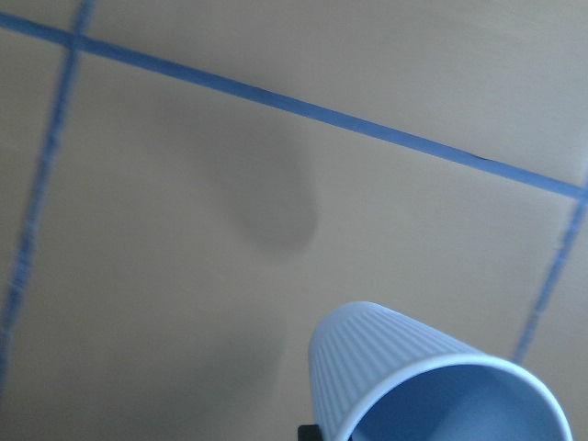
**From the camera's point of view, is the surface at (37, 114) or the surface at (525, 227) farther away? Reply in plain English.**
The surface at (525, 227) is deeper.

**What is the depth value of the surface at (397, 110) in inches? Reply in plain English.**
I'd estimate 12.3 in.

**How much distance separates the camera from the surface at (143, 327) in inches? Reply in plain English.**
The camera is 12.7 in from the surface at (143, 327).

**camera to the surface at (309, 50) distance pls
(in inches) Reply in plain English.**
11.8 in or so.

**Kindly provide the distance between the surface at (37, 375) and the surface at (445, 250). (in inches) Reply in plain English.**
Best guess: 12.8 in.

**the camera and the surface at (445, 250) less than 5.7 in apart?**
No

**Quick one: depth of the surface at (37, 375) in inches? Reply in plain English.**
Estimated at 12.6 in.

